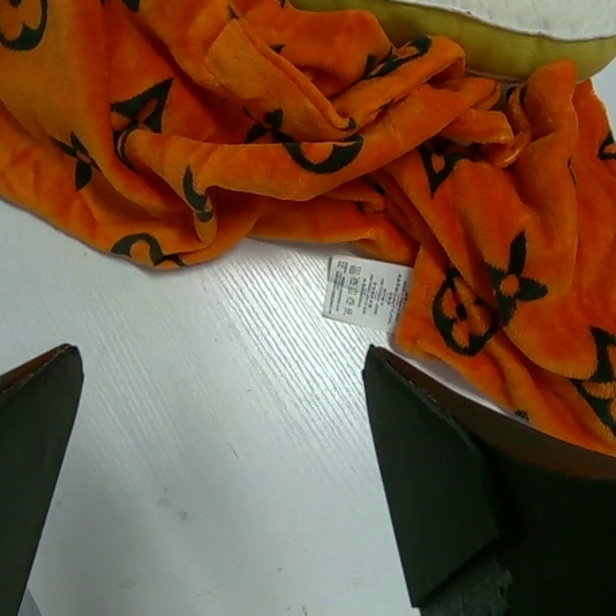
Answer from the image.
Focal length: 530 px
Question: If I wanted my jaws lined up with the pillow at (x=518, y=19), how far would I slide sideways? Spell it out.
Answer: Seventeen centimetres to the right.

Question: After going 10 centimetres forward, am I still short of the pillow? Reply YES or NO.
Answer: YES.

